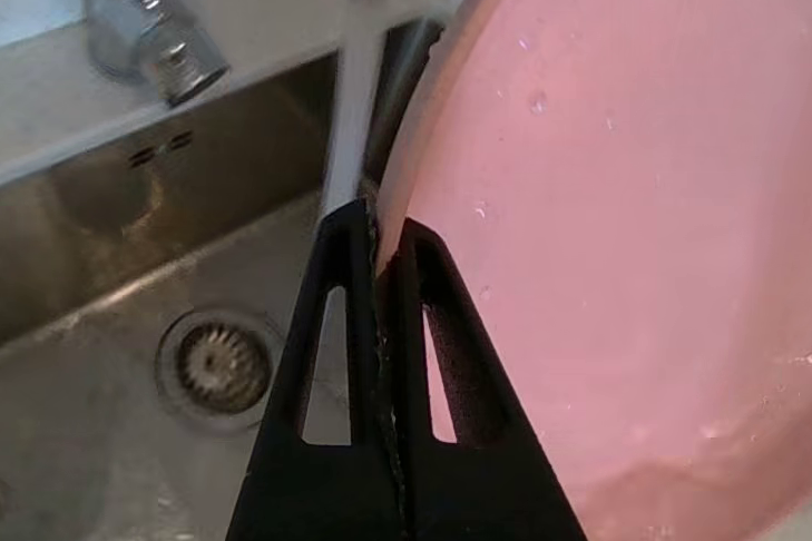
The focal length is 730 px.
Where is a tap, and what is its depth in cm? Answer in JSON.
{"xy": [149, 42], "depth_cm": 41.6}
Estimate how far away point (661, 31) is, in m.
0.156
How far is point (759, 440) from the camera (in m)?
0.202
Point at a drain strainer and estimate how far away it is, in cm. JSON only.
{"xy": [218, 352], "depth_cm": 67.7}
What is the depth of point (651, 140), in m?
0.168
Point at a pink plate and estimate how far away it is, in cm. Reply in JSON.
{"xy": [704, 163], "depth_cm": 17.7}
